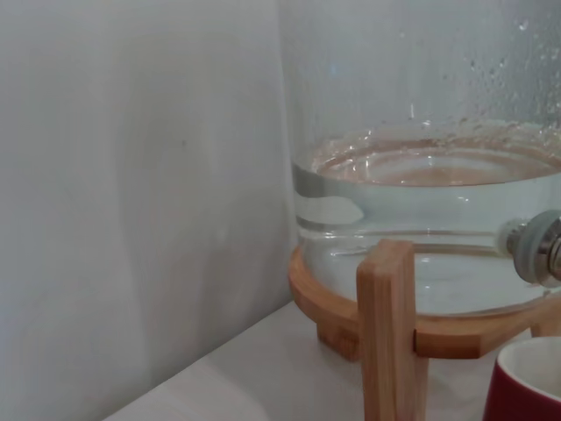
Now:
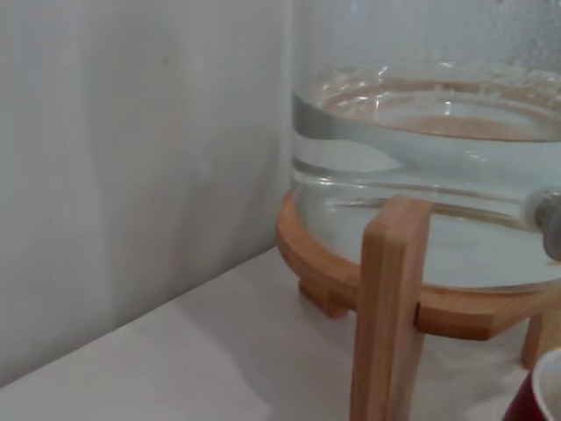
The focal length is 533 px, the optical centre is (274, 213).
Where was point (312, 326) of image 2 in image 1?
[333, 370]
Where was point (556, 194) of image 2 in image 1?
[522, 225]
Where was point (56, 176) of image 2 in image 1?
[93, 252]
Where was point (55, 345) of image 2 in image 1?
[99, 407]
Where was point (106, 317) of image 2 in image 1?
[143, 378]
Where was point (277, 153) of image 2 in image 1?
[286, 212]
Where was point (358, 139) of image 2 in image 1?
[347, 195]
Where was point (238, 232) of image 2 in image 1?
[258, 289]
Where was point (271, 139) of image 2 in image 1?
[279, 201]
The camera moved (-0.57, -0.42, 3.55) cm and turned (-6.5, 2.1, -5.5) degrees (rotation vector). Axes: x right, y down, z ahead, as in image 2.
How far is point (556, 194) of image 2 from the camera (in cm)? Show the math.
Same point in image 1: (522, 225)
Lens distortion: small
With the camera's turn undone = (522, 225) rotated by (6.5, -2.1, 5.5) degrees = (500, 187)
Shift in x = 500 - 556 = -56 px
Pixels from centre = 500 - 274 = 226 px
Depth = (focal length * move right - pixels from centre * move ahead) / shift = (533 * (-0.57) - 226 * 3.55) / (-56) = (-303.81 - 802.3) / (-56) = -1106.11 / (-56) = 19.8 cm
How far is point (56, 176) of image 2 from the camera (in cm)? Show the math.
Same point in image 1: (93, 252)
Lens distortion: small
With the camera's turn undone = (93, 252) rotated by (6.5, -2.1, 5.5) degrees = (71, 173)
Shift in x = 71 - 56 = 15 px
Pixels from centre = 71 - 274 = -203 px
Depth = (focal length * move right - pixels from centre * move ahead) / shift = (533 * (-0.57) - (-203) * 3.55) / 15 = (-303.81 - (-720.65)) / 15 = 416.84 / 15 = 27.8 cm
